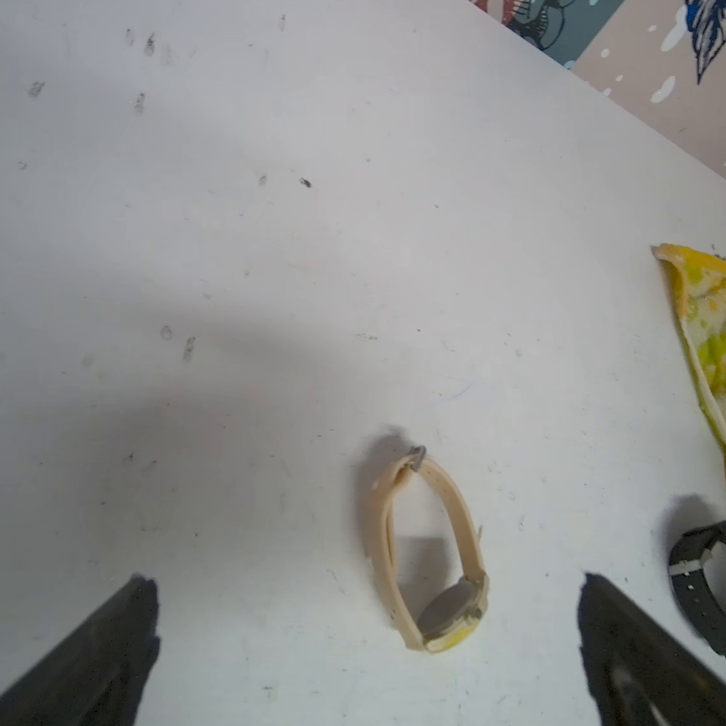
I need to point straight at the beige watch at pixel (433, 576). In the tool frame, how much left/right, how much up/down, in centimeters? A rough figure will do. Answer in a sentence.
The alignment correction needed for the beige watch at pixel (433, 576) in the gripper frame is 3 centimeters right and 9 centimeters down.
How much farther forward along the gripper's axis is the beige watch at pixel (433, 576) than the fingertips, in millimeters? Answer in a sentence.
Measured along the approach axis, the fingertips are short of the beige watch at pixel (433, 576) by 70 millimeters.
